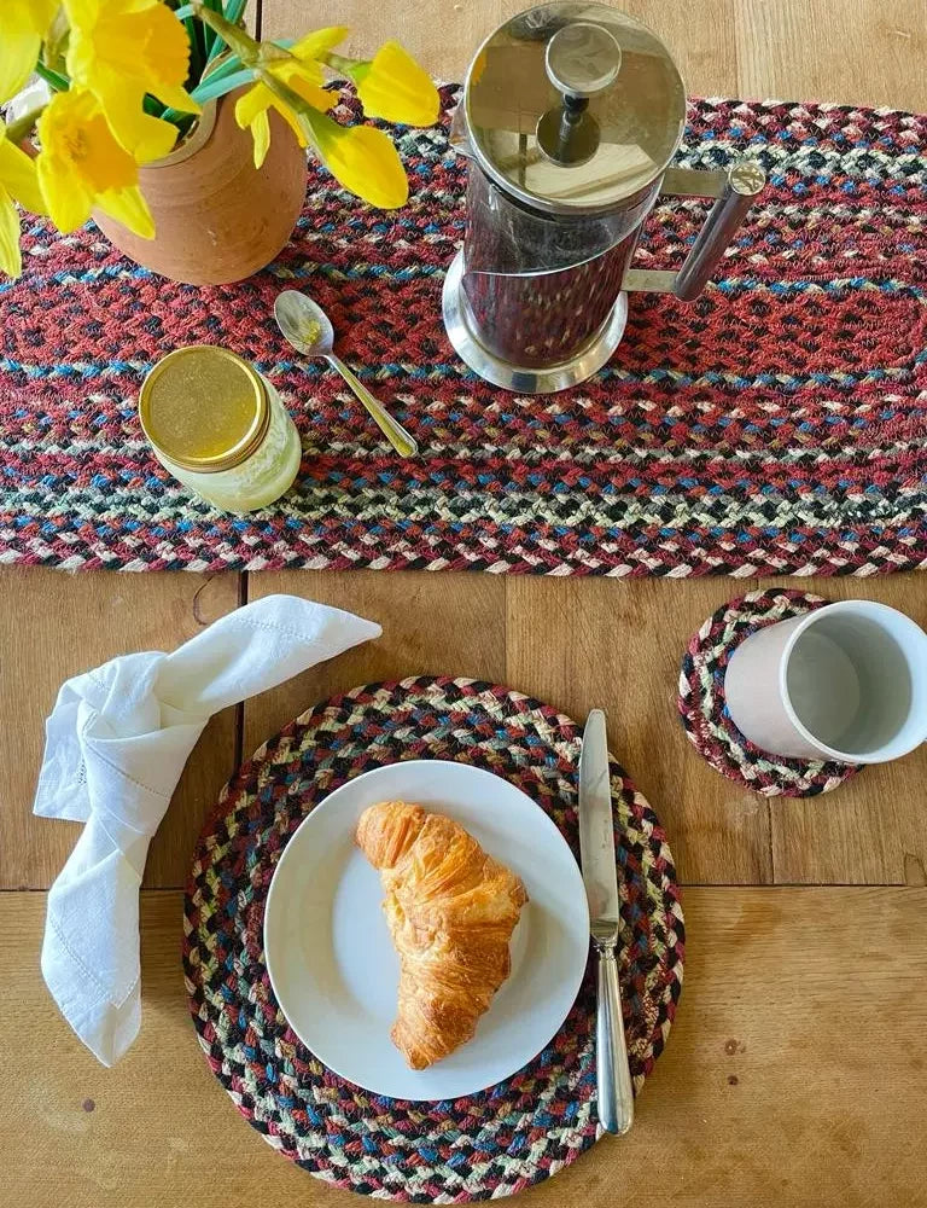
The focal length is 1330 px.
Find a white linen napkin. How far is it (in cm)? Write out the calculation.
Location: (139, 780)
Opposite edges: (48, 987), (269, 596)
Apparent size = √((269 − 48)² + (987 − 596)²) = 449 px
Actual size ≈ 25.9 cm
Distance from the camera = focal length × actual size / apparent size = 1330 × 25.9 / 449 = 76.7 cm
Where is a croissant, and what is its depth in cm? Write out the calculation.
Location: (441, 924)
Opposite edges: (419, 806), (455, 1047)
Apparent size = √((455 − 419)² + (1047 − 806)²) = 244 px
Actual size ≈ 13.6 cm
Distance from the camera = focal length × actual size / apparent size = 1330 × 13.6 / 244 = 74.1 cm
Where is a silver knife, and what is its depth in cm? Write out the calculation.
Location: (605, 923)
Opposite edges: (590, 713), (619, 1133)
Apparent size = √((619 − 590)² + (1133 − 713)²) = 421 px
Actual size ≈ 24.4 cm
Distance from the camera = focal length × actual size / apparent size = 1330 × 24.4 / 421 = 77.1 cm
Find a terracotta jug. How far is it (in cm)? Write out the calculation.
Location: (217, 202)
Opposite edges: (138, 262), (295, 137)
Apparent size = √((295 − 138)² + (262 − 137)²) = 201 px
Actual size ≈ 11.0 cm
Distance from the camera = focal length × actual size / apparent size = 1330 × 11.0 / 201 = 72.8 cm
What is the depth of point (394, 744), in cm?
80.0
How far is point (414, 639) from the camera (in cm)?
81.8
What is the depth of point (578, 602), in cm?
82.1
